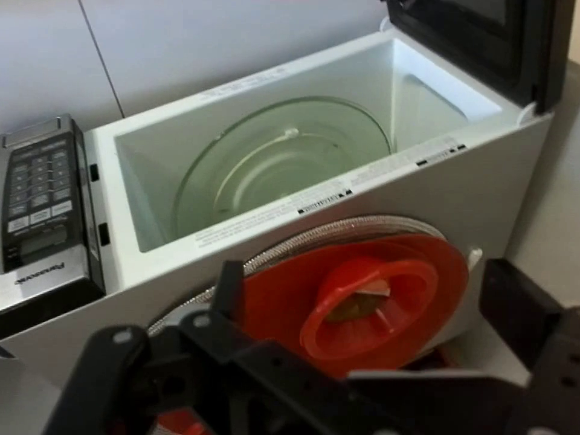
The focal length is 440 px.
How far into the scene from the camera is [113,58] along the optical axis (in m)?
0.53

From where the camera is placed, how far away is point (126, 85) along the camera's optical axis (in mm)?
561

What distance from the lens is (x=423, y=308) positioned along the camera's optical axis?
0.47 m

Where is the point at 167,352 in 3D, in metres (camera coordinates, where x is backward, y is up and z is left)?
(-0.111, -0.034, 0.031)

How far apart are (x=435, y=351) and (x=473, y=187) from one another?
0.45m

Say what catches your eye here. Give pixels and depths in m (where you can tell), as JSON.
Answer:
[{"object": "red bowl", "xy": [324, 348], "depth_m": 0.447}, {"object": "glass turntable", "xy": [286, 168]}]

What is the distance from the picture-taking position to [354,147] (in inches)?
27.26

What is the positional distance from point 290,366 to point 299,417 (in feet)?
0.04

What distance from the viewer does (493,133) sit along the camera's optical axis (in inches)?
17.49

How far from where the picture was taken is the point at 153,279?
0.37m

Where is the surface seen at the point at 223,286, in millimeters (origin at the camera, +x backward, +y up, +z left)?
(-135, -21, 20)

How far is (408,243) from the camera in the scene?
1.541ft

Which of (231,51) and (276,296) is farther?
(231,51)

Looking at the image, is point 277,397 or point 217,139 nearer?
point 277,397

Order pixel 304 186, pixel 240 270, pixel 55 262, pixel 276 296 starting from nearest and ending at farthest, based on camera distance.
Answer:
pixel 240 270 < pixel 55 262 < pixel 276 296 < pixel 304 186

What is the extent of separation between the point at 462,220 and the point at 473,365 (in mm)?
432

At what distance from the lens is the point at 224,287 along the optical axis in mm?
134

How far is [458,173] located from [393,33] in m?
0.27
